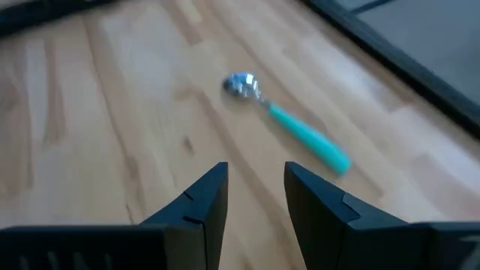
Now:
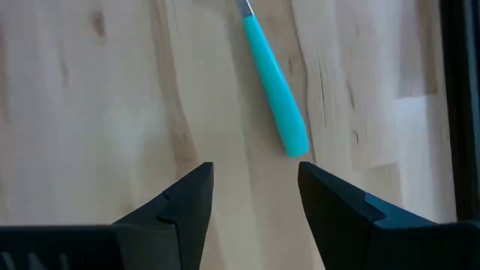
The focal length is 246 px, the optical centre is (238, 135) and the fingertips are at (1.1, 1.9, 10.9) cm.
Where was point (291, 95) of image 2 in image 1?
[320, 135]
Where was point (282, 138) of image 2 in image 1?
[327, 164]
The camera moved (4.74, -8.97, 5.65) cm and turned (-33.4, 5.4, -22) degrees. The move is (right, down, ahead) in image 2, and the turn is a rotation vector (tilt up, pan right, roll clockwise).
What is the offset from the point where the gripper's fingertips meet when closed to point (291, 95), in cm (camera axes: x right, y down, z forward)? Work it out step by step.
In image 1: (320, 135)
Lens distortion: small
With the camera's turn undone = (320, 135) rotated by (33.4, -5.4, 22) degrees = (328, 13)
Shift in y = 13 − 95 = -82 px
Pixels from centre = 13 − 135 = -122 px
Depth = (focal length × move down − pixels from centre × move ahead) / shift = (246 × (-8.97) − (-122) × 5.65) / (-82) = (-2206.62 − (-689.3)) / (-82) = -1517.32 / (-82) = 18.5 cm
Right of the camera = (x − centre x) × depth / focal length = (291 − 238) × 18.5 / 246 = 4.0 cm
Down from the camera = (y − centre y) × depth / focal length = (95 − 135) × 18.5 / 246 = -3.0 cm
Offset = (right, down, depth) − fingertips = (4.0, -3.0, 18.5) − (1.1, 1.9, 10.9) = (2.9, -4.9, 7.6) cm
Between the fingers? no
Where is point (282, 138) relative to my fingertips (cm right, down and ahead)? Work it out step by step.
In image 1: (327, 164)
Lens distortion: small
With the camera's turn undone = (327, 164) rotated by (33.4, -5.4, 22) degrees = (317, 47)
Shift in y = 47 − 138 = -91 px
Pixels from centre = 47 − 135 = -88 px
Depth = (focal length × move down − pixels from centre × move ahead) / shift = (246 × (-8.97) − (-88) × 5.65) / (-91) = (-2206.62 − (-497.2)) / (-91) = -1709.42 / (-91) = 18.8 cm
Right of the camera = (x − centre x) × depth / focal length = (282 − 238) × 18.8 / 246 = 3.4 cm
Down from the camera = (y − centre y) × depth / focal length = (138 − 135) × 18.8 / 246 = 0.2 cm
Offset = (right, down, depth) − fingertips = (3.4, 0.2, 18.8) − (1.1, 1.9, 10.9) = (2.3, -1.7, 7.9) cm
Between the fingers? no
